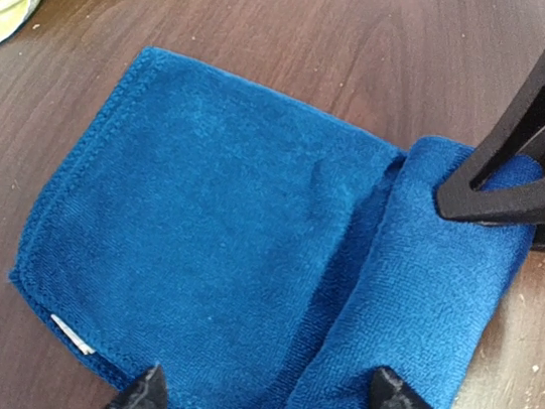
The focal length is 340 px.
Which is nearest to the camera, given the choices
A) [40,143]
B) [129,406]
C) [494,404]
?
[129,406]

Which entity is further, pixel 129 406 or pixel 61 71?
pixel 61 71

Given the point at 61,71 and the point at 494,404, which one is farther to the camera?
the point at 61,71

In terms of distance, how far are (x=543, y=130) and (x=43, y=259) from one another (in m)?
0.22

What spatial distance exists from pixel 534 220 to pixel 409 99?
0.343ft

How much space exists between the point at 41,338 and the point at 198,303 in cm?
8.1

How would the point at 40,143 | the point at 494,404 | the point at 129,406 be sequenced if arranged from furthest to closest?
1. the point at 40,143
2. the point at 494,404
3. the point at 129,406

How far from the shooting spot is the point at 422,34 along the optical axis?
0.19 metres

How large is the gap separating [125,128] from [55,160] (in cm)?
4.6

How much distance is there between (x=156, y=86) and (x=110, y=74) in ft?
0.15

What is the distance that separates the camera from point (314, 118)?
5.99 inches

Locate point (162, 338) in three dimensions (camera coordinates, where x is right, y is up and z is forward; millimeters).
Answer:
(-42, -52, 118)

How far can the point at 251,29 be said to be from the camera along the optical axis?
18.8 cm

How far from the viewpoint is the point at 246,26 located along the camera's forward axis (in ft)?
0.62

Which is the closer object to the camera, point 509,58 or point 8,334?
point 8,334

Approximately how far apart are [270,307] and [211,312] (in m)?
0.02

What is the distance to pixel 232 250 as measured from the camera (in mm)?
133

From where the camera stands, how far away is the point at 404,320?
0.296ft

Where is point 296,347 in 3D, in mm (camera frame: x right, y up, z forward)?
(9, -53, 118)

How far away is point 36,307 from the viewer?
121 mm

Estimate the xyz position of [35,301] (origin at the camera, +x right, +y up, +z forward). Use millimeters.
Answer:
(-105, -43, 121)

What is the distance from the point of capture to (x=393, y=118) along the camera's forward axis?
0.535 ft

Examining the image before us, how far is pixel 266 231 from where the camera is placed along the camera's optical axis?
135 millimetres
